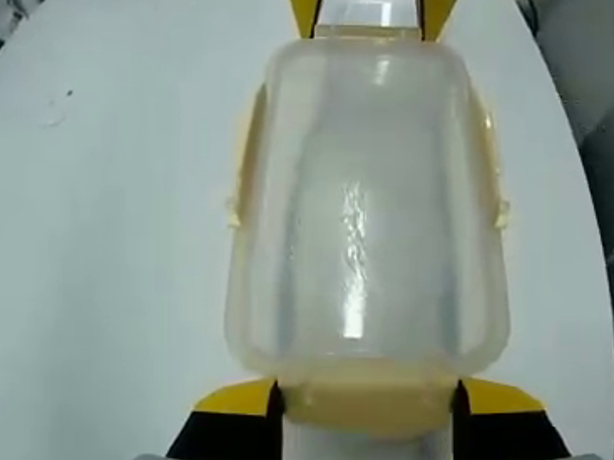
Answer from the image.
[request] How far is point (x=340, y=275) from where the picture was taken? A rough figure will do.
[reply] approximately 7 inches
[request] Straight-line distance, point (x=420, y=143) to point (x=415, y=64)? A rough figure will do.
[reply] approximately 2 inches
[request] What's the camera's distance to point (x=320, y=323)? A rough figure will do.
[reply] approximately 7 inches
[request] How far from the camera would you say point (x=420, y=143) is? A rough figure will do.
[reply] approximately 7 inches
